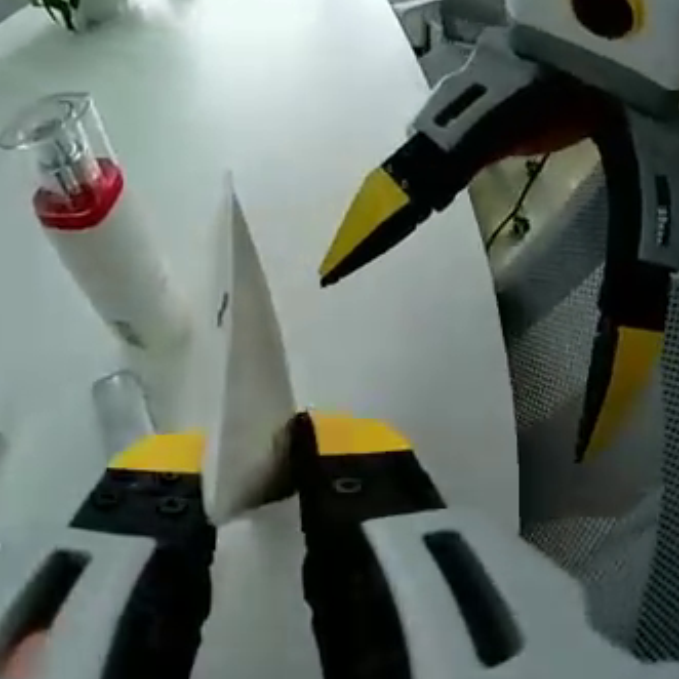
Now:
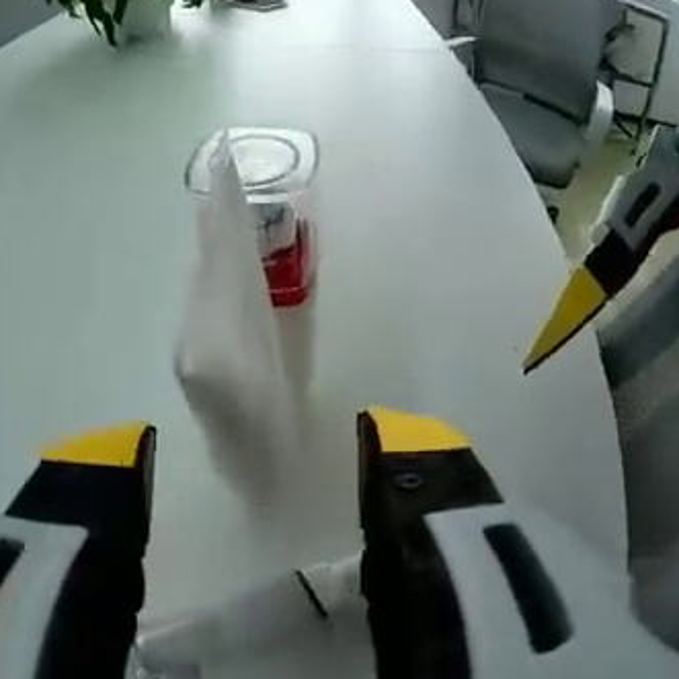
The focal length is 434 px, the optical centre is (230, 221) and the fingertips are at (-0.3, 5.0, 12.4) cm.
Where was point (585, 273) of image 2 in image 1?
[384, 176]
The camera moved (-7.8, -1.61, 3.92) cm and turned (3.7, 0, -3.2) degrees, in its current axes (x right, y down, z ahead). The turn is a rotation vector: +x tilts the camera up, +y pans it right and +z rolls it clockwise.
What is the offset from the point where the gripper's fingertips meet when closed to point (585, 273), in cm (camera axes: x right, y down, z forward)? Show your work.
Same point in image 1: (384, 176)
Lens distortion: too large to triangulate
Estimated depth ≈ 13.4 cm
Right of the camera ≈ 14.8 cm
Down from the camera ≈ 2.2 cm
From the fingertips = (right, down, depth) − fingertips = (14.8, 2.2, 13.4) − (-0.3, 5.0, 12.4) = (15.1, -2.8, 1.0) cm
Would closing now pinch that exact spot? no
